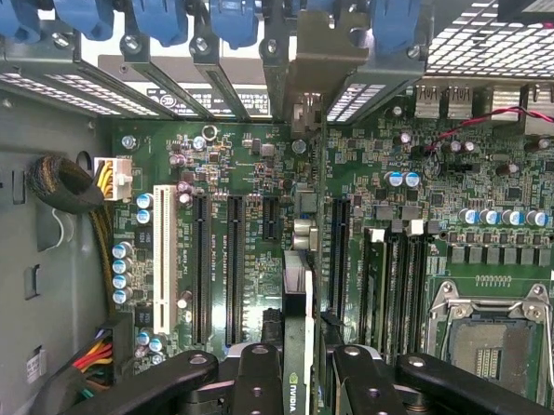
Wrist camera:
I'm trying to figure out if the spot at pixel (47, 287) or the empty silver processor socket at (493, 339) is closer to the camera. Which?
Answer: spot at pixel (47, 287)
Report the depth value at the spot at pixel (181, 341). Measure in inches.
Answer: 8.8
Is the spot at pixel (39, 150) less than 9in away from where the picture was taken?
Answer: Yep
Need the closer of the spot at pixel (548, 322) and the spot at pixel (218, 20) to the camera.
Answer: spot at pixel (218, 20)
Depth of the spot at pixel (385, 234) from the viewer (inches)?
Answer: 8.1
Need depth of the spot at pixel (468, 155) from the camera. Measure in inches.
Answer: 8.4
